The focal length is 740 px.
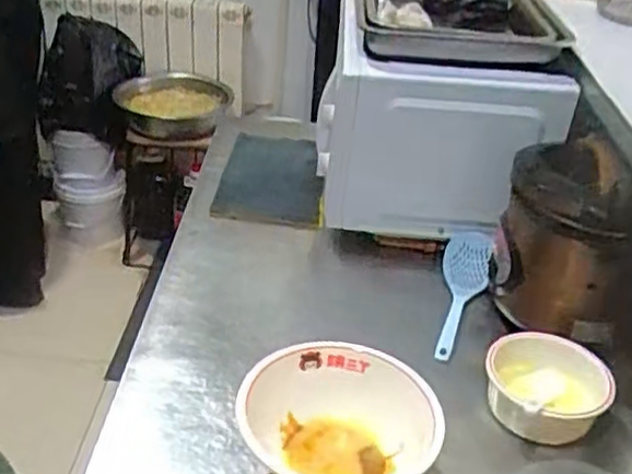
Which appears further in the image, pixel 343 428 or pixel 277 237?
pixel 277 237

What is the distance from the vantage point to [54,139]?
2.137 metres

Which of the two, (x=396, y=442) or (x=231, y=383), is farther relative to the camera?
(x=231, y=383)

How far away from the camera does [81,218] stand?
2.215 m

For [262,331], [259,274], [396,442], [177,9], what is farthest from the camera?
[177,9]

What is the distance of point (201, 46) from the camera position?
6.801ft

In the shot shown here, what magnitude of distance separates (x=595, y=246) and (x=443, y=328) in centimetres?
21.2

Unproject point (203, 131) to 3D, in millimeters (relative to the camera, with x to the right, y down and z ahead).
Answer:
(-300, -281, 1983)

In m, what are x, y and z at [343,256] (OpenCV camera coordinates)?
(0.041, 0.029, 1.113)

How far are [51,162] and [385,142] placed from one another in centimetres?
137.3

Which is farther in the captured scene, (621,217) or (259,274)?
(259,274)

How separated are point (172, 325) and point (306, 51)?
150.9cm

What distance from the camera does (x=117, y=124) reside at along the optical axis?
2113 mm

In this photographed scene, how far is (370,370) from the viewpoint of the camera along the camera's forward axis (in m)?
0.786

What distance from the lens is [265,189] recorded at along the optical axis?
4.674 ft

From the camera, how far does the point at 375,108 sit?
1.039 m

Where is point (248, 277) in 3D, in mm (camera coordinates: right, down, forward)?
(-95, 57, 1050)

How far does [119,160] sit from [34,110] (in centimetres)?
27.6

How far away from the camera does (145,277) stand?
2.210 m

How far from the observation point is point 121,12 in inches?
83.70

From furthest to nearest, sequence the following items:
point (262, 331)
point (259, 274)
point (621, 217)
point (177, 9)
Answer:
1. point (177, 9)
2. point (259, 274)
3. point (262, 331)
4. point (621, 217)

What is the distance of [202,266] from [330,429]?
0.369 meters

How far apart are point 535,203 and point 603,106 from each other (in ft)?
0.840
